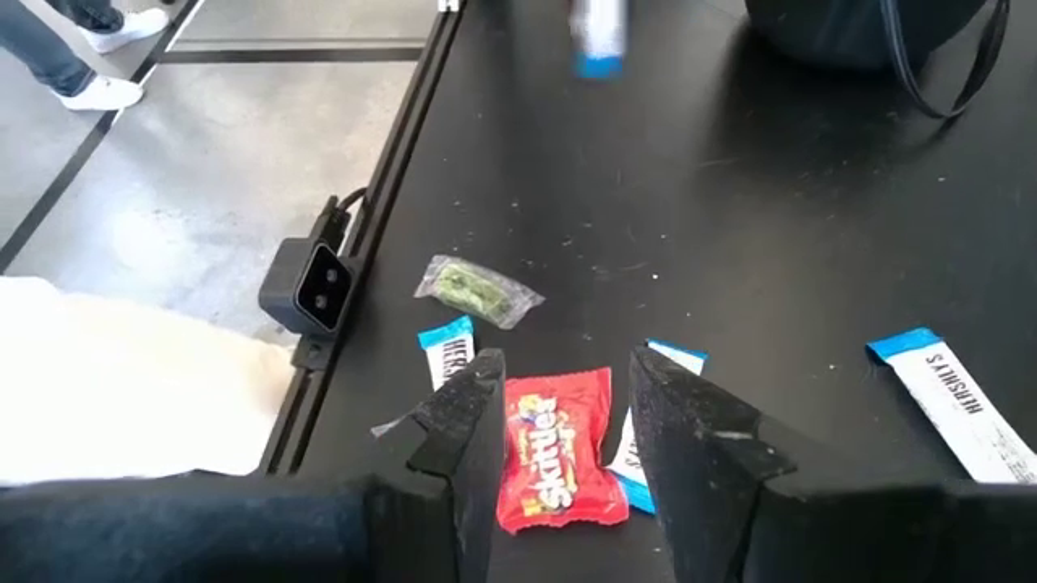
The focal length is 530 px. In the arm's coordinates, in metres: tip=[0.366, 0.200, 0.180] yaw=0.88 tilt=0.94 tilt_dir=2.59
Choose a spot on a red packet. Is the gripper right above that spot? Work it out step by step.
Red packet: pixel (558, 449)
Where the gripper would land: (604, 513)
Offset right in the image ≈ -0.019 m
Offset up in the image ≈ 0.030 m
Image right, in the arm's axes = (cos(yaw), sin(yaw)) = (cos(0.88), sin(0.88)) = (0.637, 0.771)
Image up, in the arm's axes = (-sin(yaw), cos(yaw)) = (-0.771, 0.637)
Move = offset right * image right + offset up * image up = -0.019 * (0.637, 0.771) + 0.030 * (-0.771, 0.637) = (-0.035, 0.004) m
Target = tip + move = (0.366, 0.200) + (-0.035, 0.004) = (0.331, 0.204) m
Length of the move = sqrt((-0.035)^2 + 0.004^2) = 0.035 m
Lined up (within 0.02 m)? 0.035 >= 0.02, so no
